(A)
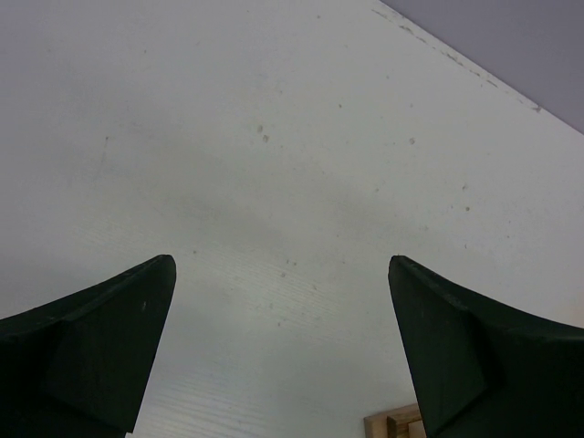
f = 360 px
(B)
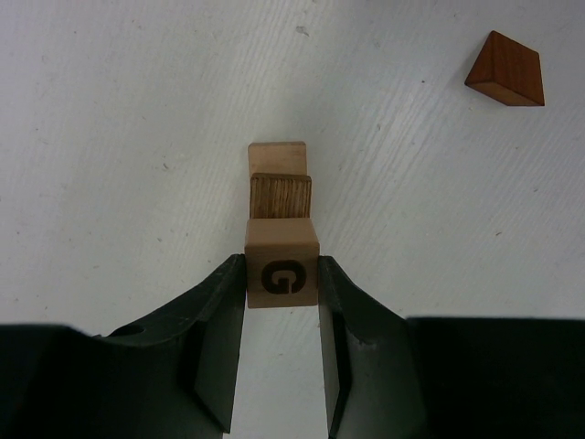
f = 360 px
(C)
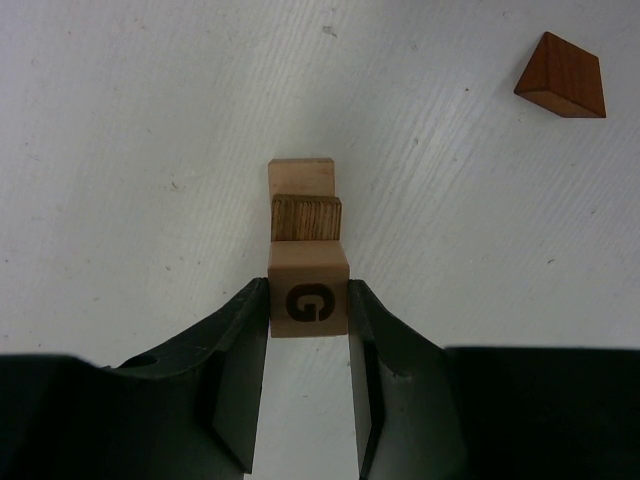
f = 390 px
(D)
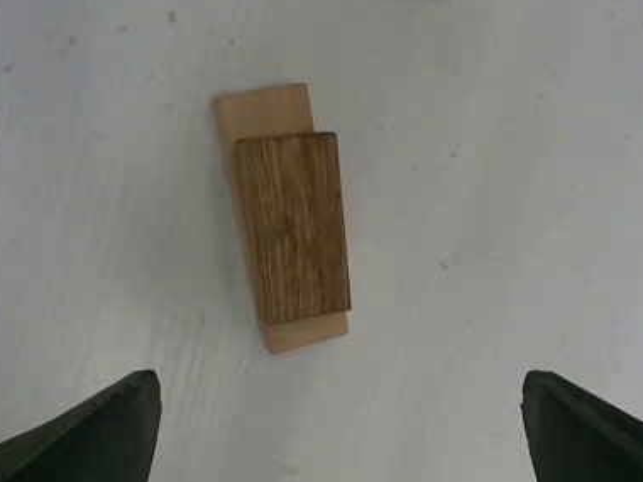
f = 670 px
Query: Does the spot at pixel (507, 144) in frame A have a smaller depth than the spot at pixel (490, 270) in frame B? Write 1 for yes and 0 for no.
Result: 0
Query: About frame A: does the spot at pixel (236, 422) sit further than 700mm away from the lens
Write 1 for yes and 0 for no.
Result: 0
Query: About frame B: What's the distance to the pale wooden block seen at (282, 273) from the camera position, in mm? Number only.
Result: 147
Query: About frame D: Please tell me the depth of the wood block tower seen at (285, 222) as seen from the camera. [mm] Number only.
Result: 215
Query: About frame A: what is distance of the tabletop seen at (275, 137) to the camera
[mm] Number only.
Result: 365
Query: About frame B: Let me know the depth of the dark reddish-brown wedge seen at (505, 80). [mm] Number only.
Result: 174
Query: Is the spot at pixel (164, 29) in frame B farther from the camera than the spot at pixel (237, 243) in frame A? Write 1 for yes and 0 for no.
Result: 0
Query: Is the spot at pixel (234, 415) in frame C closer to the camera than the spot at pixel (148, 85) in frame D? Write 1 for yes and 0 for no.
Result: 1
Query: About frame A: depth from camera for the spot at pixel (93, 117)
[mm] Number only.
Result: 308
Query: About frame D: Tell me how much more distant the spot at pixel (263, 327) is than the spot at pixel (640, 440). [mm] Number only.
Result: 145
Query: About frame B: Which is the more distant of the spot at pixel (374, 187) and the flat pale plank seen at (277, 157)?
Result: spot at pixel (374, 187)
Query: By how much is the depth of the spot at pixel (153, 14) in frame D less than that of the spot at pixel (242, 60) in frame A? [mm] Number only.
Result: 147
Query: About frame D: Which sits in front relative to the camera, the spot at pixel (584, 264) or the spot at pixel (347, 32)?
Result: spot at pixel (347, 32)
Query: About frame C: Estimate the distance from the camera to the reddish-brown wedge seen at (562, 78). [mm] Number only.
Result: 168
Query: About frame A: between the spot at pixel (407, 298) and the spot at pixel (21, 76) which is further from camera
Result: spot at pixel (21, 76)
